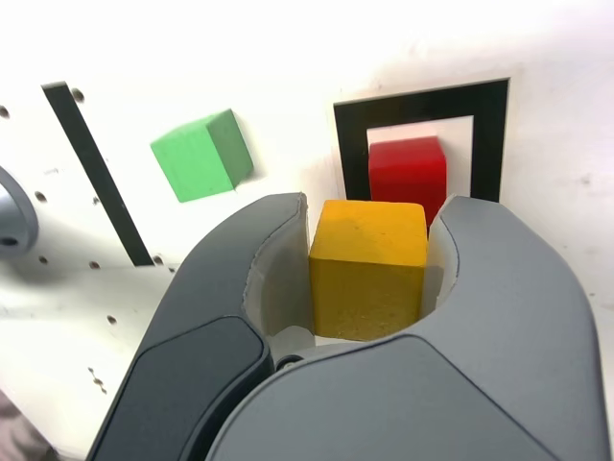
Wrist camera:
the spot at (418,99) depth value - 8 in
camera depth of the spot at (543,115) - 8 in
the spot at (543,115) to the spot at (61,402) straight line - 23 in
